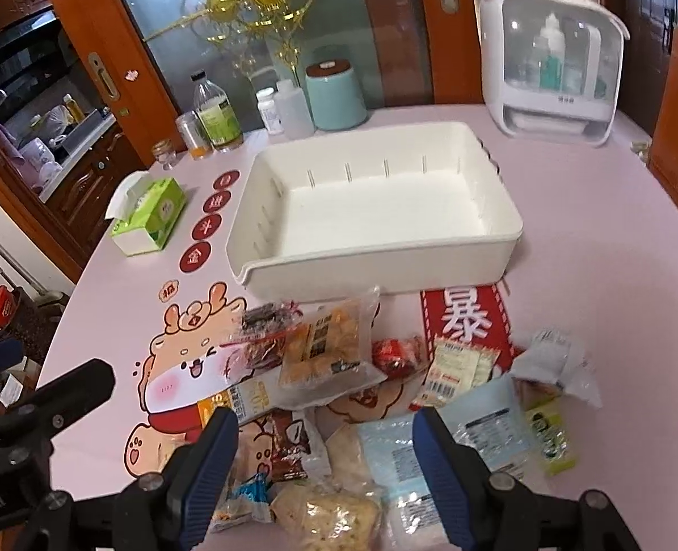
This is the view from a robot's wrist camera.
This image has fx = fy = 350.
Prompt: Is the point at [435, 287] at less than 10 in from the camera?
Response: no

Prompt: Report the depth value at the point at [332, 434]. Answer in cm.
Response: about 30.5 cm

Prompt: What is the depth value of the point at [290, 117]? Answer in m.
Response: about 0.646 m

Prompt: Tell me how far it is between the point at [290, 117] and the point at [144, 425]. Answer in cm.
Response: about 60.1 cm

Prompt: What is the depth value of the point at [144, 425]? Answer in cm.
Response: about 34.2 cm

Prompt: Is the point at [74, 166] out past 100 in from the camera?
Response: no

